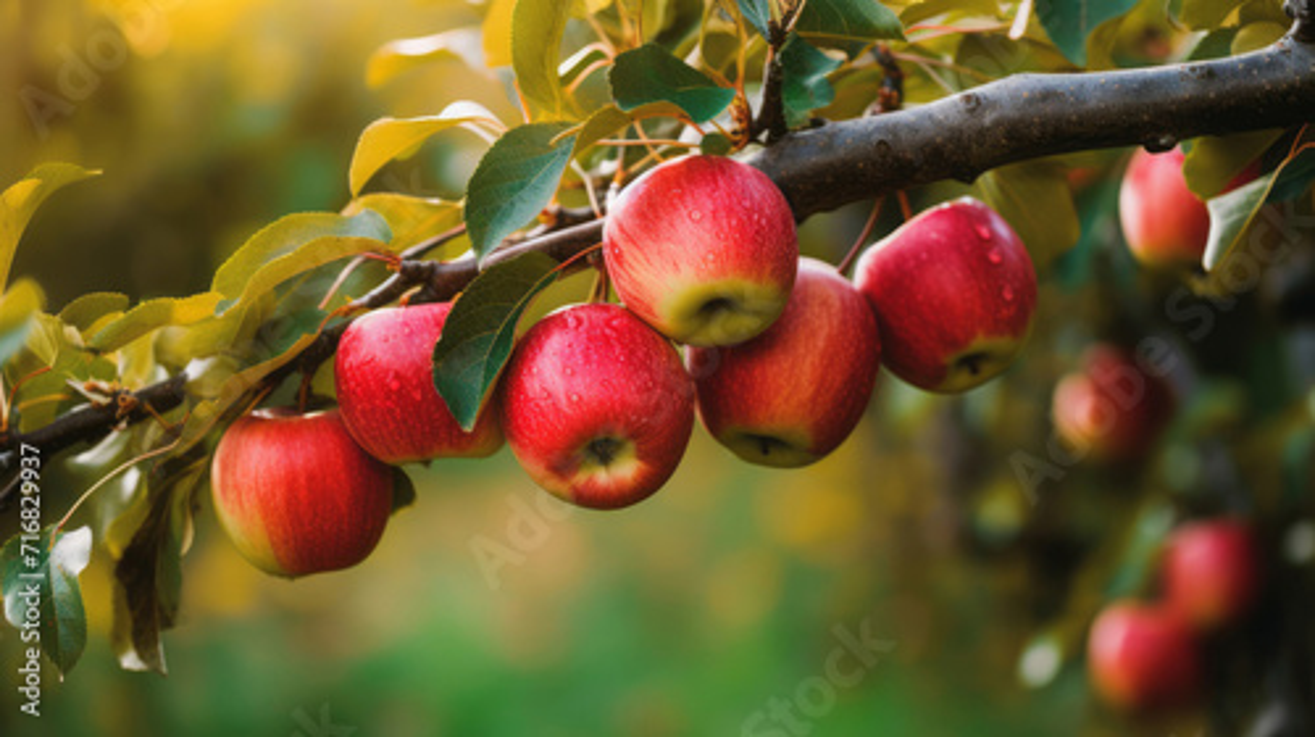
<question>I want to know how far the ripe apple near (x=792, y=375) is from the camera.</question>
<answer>Approx. 27.3 inches</answer>
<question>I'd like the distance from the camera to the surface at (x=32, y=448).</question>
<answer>Approx. 26.8 inches</answer>
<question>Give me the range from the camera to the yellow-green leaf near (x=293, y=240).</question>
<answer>Approx. 26.4 inches</answer>
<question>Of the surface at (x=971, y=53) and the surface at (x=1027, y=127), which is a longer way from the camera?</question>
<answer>The surface at (x=971, y=53)</answer>
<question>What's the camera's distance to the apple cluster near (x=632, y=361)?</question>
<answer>Approx. 25.7 inches</answer>
